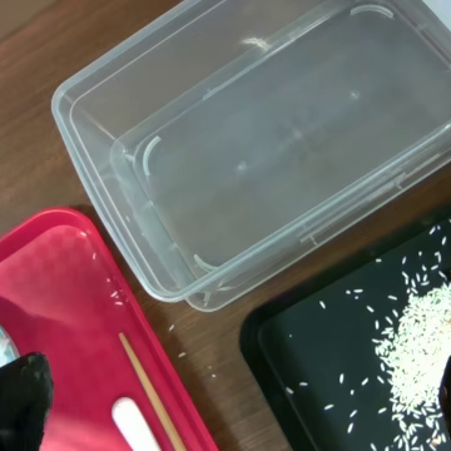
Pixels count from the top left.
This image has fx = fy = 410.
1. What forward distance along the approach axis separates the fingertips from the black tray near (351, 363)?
About 0.172 meters.
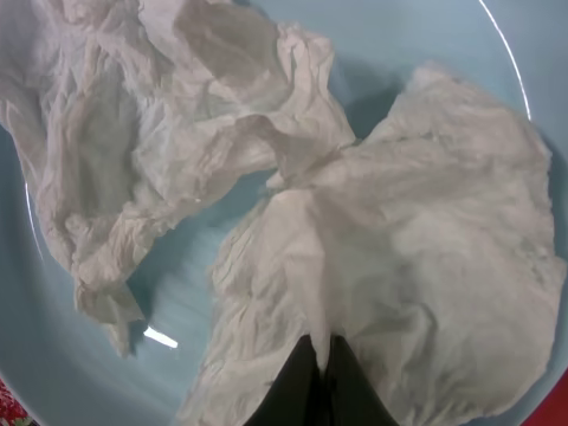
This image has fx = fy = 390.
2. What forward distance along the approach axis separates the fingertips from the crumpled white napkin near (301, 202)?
About 0.017 meters.
